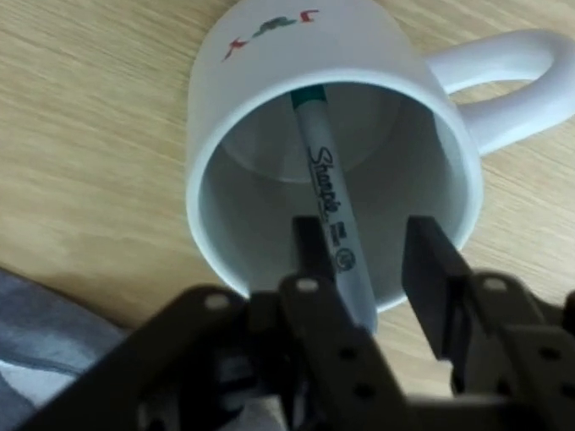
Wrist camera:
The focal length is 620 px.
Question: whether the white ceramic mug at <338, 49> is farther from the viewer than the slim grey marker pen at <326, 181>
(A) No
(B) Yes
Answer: A

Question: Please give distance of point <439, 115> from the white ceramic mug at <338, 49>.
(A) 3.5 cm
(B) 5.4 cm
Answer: A

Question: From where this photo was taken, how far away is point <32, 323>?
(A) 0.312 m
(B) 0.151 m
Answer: A

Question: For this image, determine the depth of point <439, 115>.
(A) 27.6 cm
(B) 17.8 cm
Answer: B

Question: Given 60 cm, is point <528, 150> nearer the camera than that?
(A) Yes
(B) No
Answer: A

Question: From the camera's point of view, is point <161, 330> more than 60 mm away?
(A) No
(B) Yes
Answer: B

